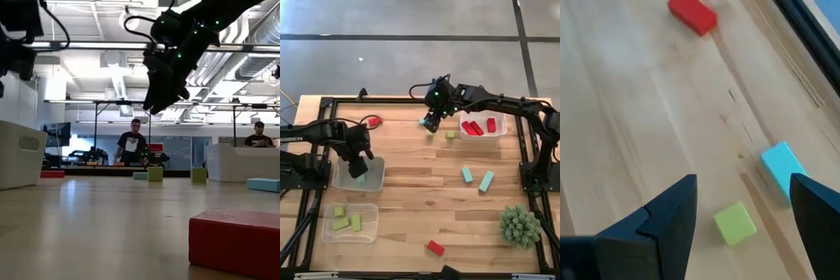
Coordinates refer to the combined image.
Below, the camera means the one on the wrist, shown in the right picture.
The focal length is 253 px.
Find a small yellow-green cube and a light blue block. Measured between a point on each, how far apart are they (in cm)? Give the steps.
Small yellow-green cube: pixel (734, 222), depth ~ 22.9 cm
Light blue block: pixel (783, 169), depth ~ 25.7 cm
Offset in the image plane ~ 6.8 cm
Depth offset = 25.7 - 22.9 = 2.8 cm
Distance = sqrt(offset in the image plane**2 + depth offset**2) = sqrt(6.8**2 + 2.8**2) = 7.4 cm
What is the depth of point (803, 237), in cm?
9.2
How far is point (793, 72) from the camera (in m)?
0.30
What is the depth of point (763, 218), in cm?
26.1
